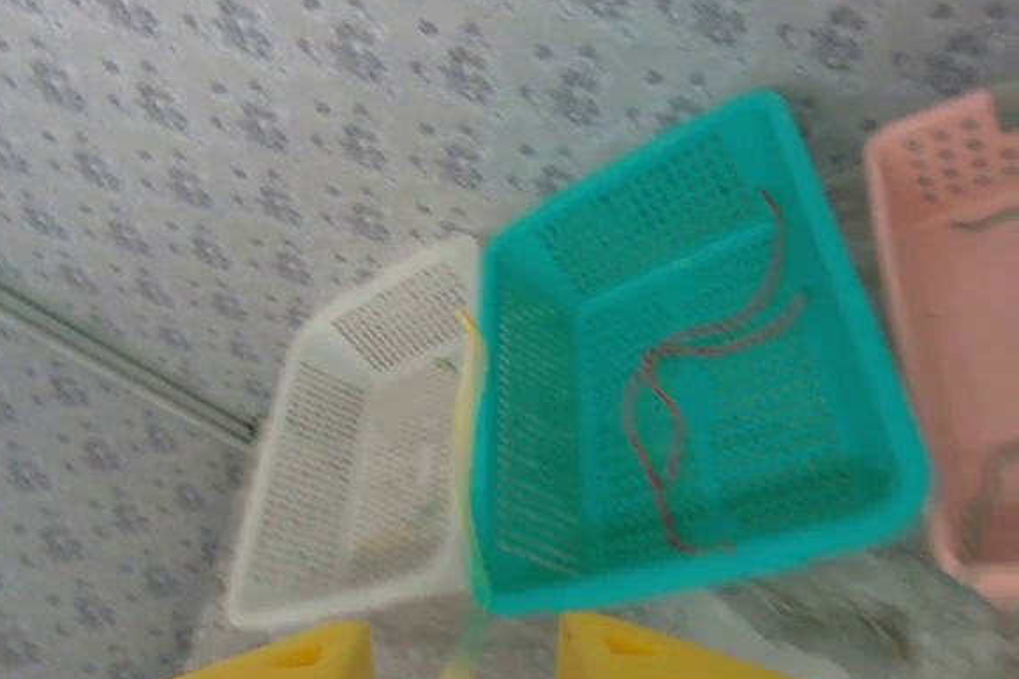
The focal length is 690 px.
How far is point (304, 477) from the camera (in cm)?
69.8
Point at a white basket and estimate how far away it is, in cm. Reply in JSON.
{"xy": [351, 528], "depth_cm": 70.1}
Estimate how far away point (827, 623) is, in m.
0.39
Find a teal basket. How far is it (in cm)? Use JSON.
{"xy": [804, 466], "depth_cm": 44.1}
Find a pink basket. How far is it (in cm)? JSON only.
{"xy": [942, 168], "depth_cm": 43.6}
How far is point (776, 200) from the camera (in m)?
0.53
